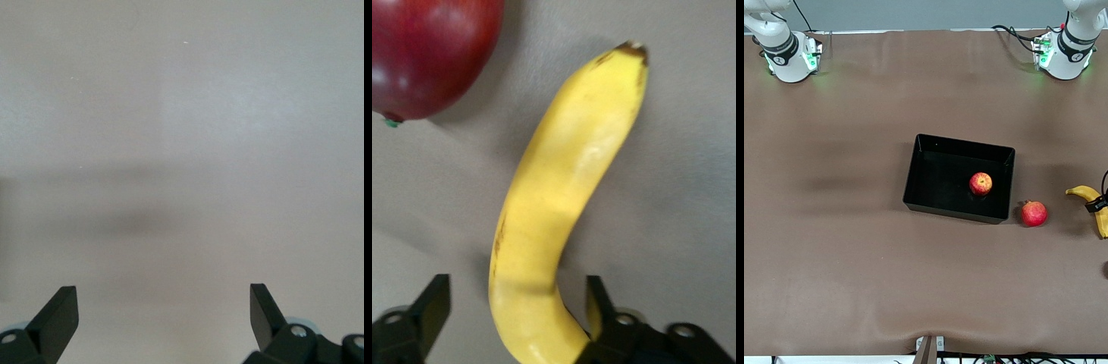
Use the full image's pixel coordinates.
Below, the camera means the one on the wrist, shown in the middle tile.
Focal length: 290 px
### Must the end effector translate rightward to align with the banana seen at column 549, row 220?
yep

